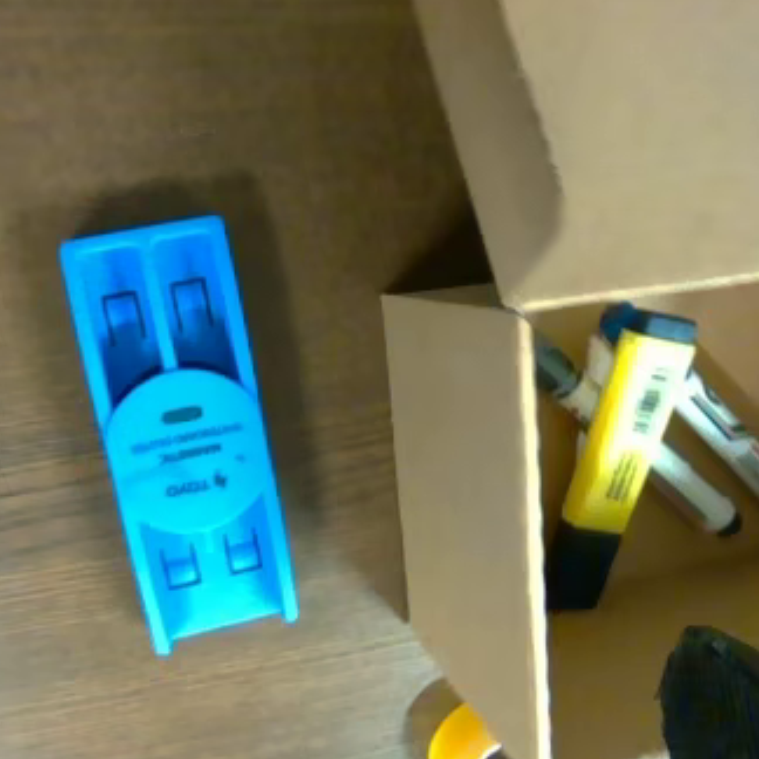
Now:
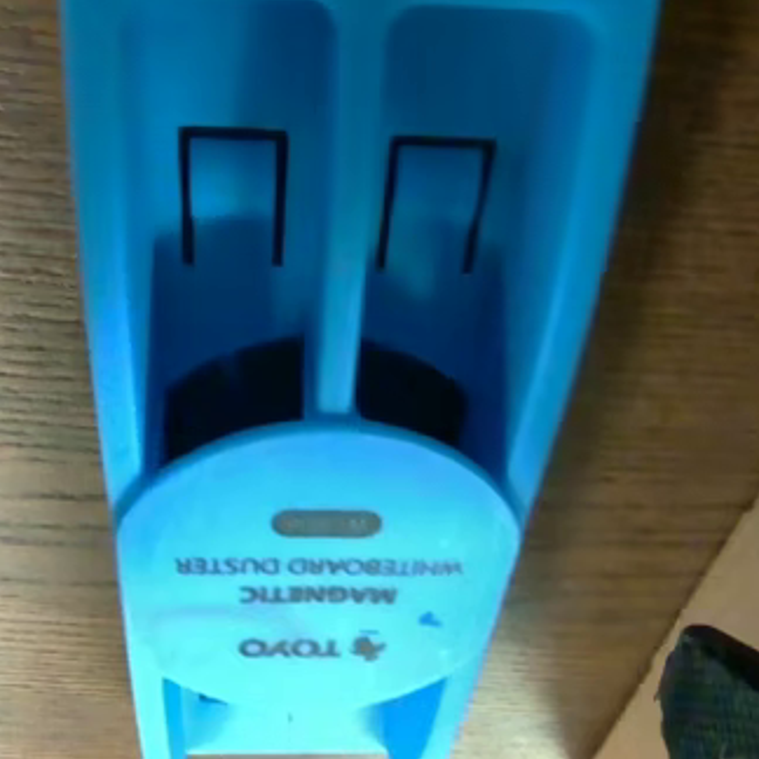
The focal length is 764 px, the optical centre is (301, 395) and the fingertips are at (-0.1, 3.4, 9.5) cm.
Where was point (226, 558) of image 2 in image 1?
[149, 441]
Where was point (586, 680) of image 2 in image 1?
[376, 546]
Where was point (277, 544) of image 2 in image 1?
[166, 429]
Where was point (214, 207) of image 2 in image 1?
[117, 321]
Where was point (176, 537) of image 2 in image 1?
[128, 435]
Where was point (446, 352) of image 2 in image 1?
[211, 356]
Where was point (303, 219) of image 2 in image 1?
[147, 317]
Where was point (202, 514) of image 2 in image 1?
[135, 421]
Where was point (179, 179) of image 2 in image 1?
[104, 314]
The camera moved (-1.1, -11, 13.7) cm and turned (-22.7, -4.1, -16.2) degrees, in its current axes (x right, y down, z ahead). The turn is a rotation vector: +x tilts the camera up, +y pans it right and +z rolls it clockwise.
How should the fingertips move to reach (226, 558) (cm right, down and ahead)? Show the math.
In image 1: (149, 441)
Lens distortion: small
With the camera's turn undone = (149, 441) rotated by (22.7, 4.1, 16.2) degrees = (234, 93)
Parallax in y = 93 − 558 = -465 px
Pixels from centre = 93 − 395 = -302 px
Depth = (focal length × move down − pixels from centre × move ahead) / parallax = (764 × (-11) − (-302) × 13.7) / (-465) = (-8404 − (-4137.4)) / (-465) = -4266.6 / (-465) = 9.2 cm
Right of the camera = (x − centre x) × depth / focal length = (226 − 301) × 9.2 / 764 = -0.9 cm
Down from the camera = (y − centre y) × depth / focal length = (558 − 395) × 9.2 / 764 = 2.0 cm
From the fingertips = (right, down, depth) − fingertips = (-0.9, 2.0, 9.2) − (-0.1, 3.4, 9.5) = (-0.8, -1.4, -0.3) cm
Is that point where the fingertips would close? maybe
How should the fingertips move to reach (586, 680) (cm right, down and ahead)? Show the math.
In image 1: (376, 546)
Lens distortion: small
With the camera's turn undone = (376, 546) rotated by (22.7, 4.1, 16.2) degrees = (429, 266)
Parallax in y = 266 − 680 = -414 px
Pixels from centre = 266 − 395 = -129 px
Depth = (focal length × move down − pixels from centre × move ahead) / parallax = (764 × (-11) − (-129) × 13.7) / (-414) = (-8404 − (-1767.3)) / (-414) = -6636.7 / (-414) = 16.0 cm
Right of the camera = (x − centre x) × depth / focal length = (586 − 301) × 16.0 / 764 = 6.0 cm
Down from the camera = (y − centre y) × depth / focal length = (680 − 395) × 16.0 / 764 = 6.0 cm
From the fingertips = (right, down, depth) − fingertips = (6.0, 6.0, 16.0) − (-0.1, 3.4, 9.5) = (6.1, 2.6, 6.5) cm
Is that point where the fingertips would close? no
